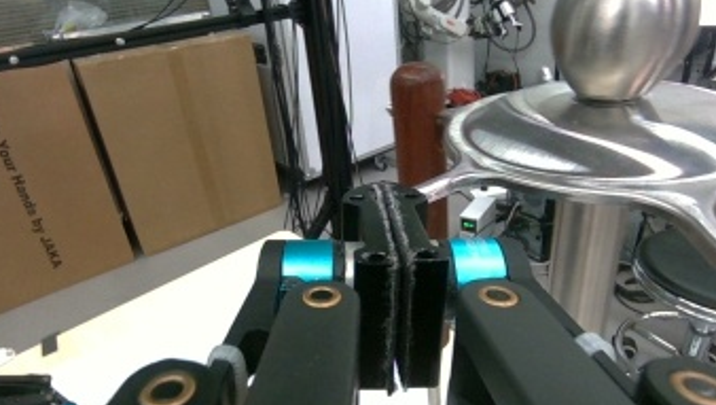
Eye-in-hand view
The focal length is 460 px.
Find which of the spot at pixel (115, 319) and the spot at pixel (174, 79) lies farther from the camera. spot at pixel (174, 79)
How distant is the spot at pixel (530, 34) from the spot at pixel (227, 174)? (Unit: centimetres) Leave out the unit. 233
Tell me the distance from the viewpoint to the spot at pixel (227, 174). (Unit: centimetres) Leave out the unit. 224
